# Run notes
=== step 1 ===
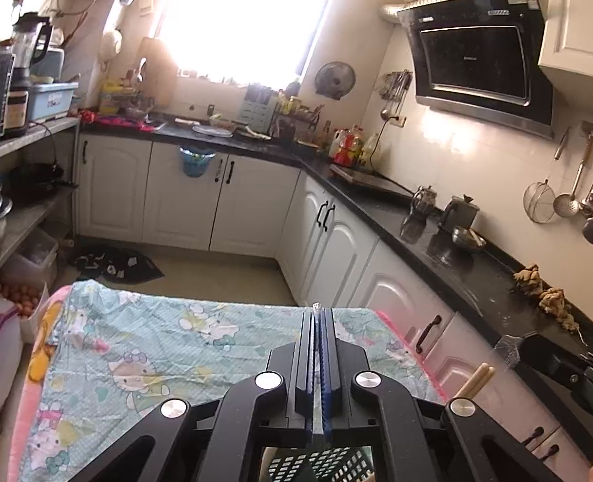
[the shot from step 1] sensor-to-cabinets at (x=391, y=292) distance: 870 millimeters.
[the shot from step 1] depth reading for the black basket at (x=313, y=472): 252 millimeters.
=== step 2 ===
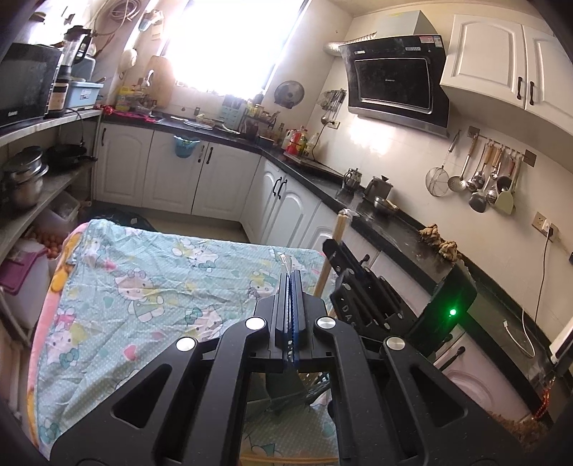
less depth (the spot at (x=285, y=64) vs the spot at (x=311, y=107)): The spot at (x=285, y=64).
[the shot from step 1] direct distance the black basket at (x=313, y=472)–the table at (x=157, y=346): 342 millimeters.
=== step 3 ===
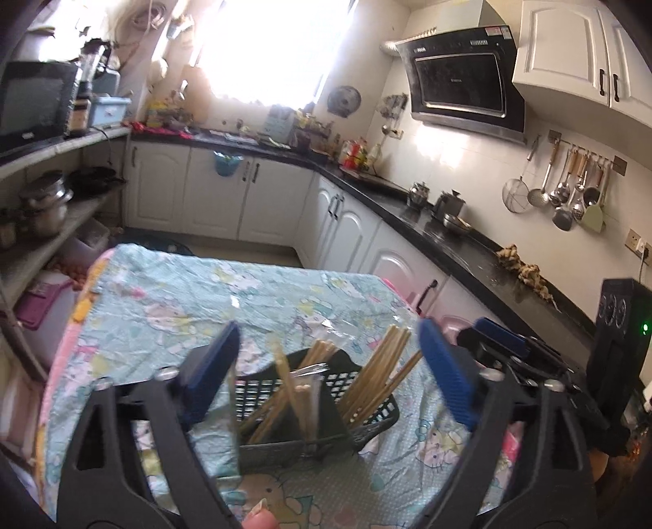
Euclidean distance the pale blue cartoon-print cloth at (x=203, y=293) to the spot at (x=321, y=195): 1151 millimeters.
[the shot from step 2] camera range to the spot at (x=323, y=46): 1728 millimeters.
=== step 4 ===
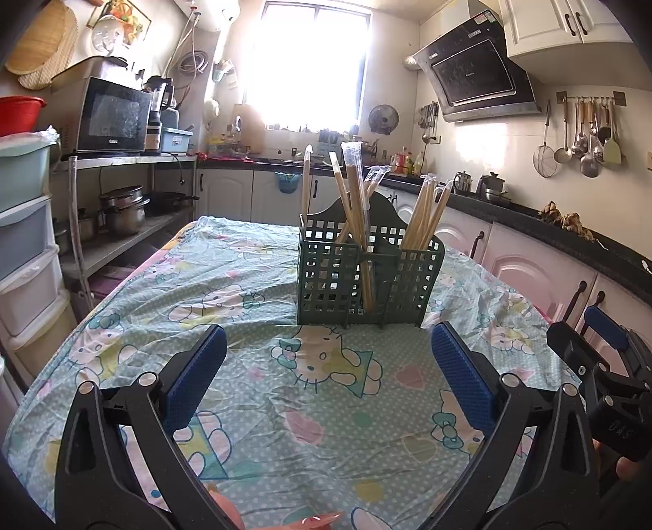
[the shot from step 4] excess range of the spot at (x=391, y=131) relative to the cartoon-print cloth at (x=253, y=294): 1760 millimeters.
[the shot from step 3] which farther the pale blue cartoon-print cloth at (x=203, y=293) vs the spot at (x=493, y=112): The spot at (x=493, y=112).
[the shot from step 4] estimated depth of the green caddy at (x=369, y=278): 286 millimeters.
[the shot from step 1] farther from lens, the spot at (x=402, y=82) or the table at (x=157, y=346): The spot at (x=402, y=82).
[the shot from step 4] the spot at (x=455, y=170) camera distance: 1558 millimeters.
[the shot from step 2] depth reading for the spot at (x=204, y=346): 69 millimeters.
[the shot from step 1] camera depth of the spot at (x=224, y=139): 1527 millimeters.
